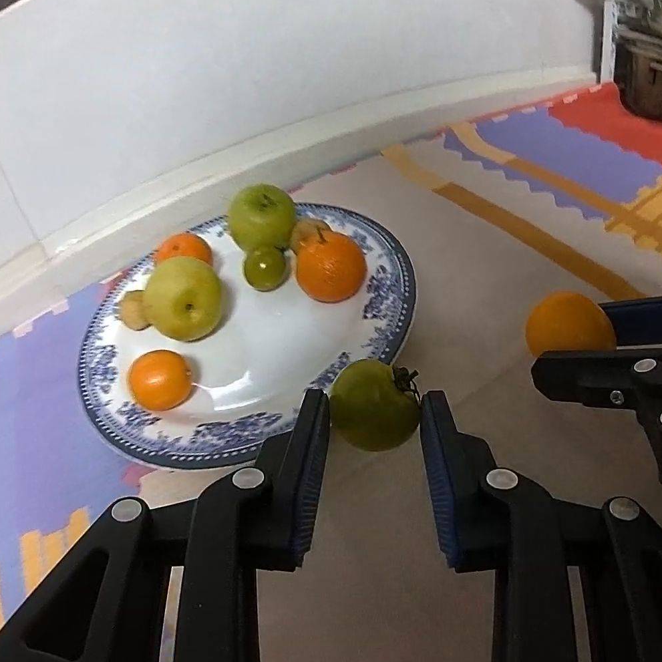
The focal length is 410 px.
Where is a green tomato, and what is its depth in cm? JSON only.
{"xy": [375, 403], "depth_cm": 11.4}
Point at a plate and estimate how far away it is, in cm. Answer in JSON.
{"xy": [389, 272], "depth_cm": 23.8}
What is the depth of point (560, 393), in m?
0.133
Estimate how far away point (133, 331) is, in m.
0.236
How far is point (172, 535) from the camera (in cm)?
6.5
